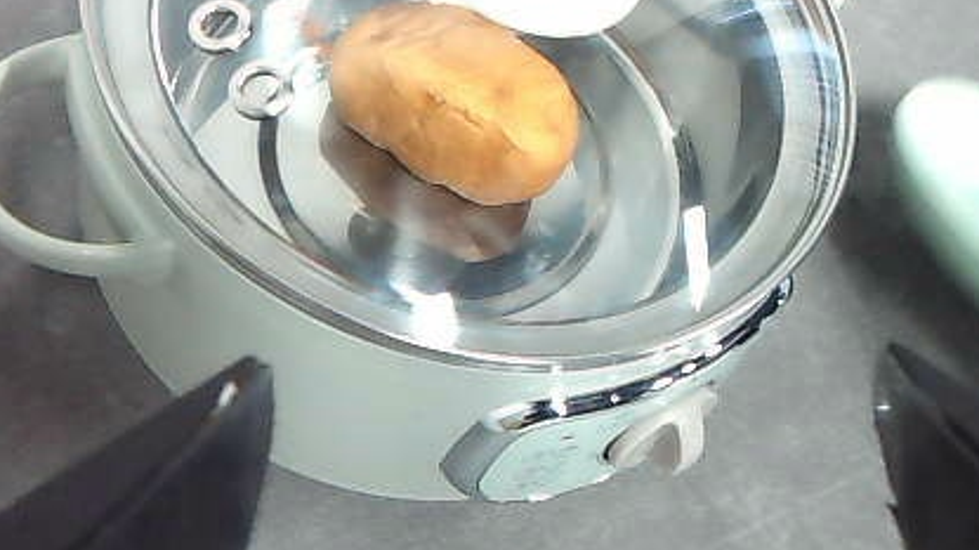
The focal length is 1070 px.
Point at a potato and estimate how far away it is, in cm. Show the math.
Location: (435, 86)
Endpoints: (352, 23), (559, 171)
Apparent span = √((559 − 352)² + (171 − 23)²) = 254 px
True span ≈ 9.0 cm
Depth = focal length × true span / apparent span = 1070 × 9.0 / 254 = 37.9 cm
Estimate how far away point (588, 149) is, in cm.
44.9
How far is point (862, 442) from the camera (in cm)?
45.5
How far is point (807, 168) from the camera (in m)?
0.35
